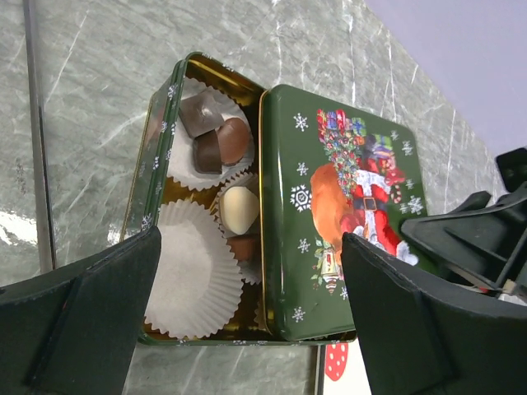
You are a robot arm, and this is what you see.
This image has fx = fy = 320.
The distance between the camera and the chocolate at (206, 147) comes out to 225 millimetres.
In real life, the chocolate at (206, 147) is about 28 millimetres long.
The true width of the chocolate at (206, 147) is 18 millimetres.
